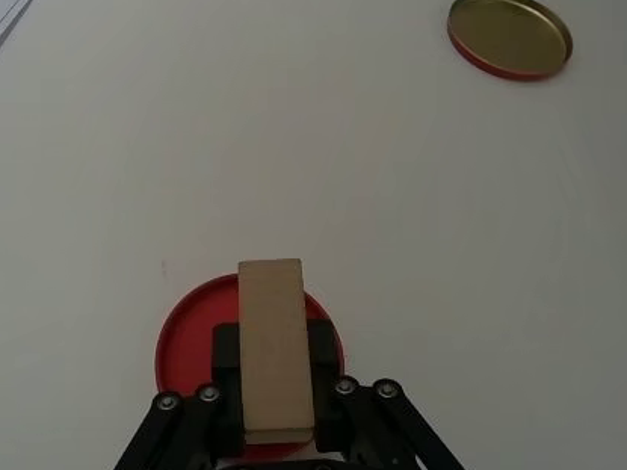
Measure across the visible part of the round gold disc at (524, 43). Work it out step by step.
Real size ≈ 6.7 cm
Opposite edges: (450, 6), (565, 64)
Size in pixels = √((565 - 450)² + (64 - 6)²) = 129 px
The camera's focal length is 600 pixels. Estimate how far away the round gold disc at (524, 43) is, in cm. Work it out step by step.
Distance = focal length · real size / size in pixels = 600 · 6.7 / 129 = 31.2 cm
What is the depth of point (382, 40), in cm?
31.1
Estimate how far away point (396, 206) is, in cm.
25.6
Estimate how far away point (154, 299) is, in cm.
22.3
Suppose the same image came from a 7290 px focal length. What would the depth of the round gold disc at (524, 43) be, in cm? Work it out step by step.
Distance = focal length · real size / size in pixels = 7290 · 6.7 / 129 = 378.6 cm
